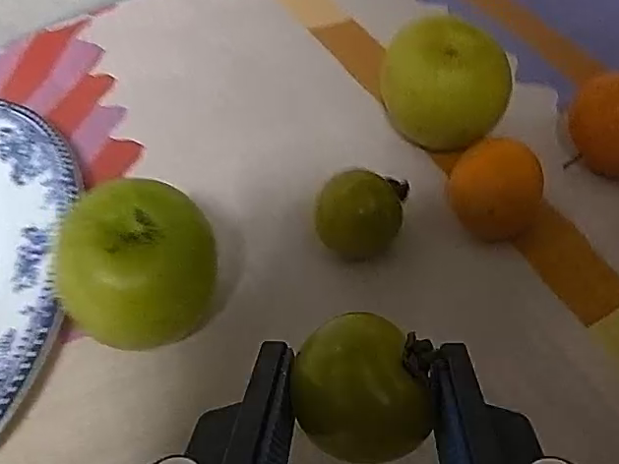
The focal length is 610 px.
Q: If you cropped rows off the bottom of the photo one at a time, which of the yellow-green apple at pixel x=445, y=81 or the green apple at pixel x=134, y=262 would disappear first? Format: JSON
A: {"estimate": "the green apple"}
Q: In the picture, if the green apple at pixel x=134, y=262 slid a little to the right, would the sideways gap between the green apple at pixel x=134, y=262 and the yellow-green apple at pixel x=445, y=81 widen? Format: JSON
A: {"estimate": "no"}
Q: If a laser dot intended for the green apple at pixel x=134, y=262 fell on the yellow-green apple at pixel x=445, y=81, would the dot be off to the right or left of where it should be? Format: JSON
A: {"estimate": "right"}
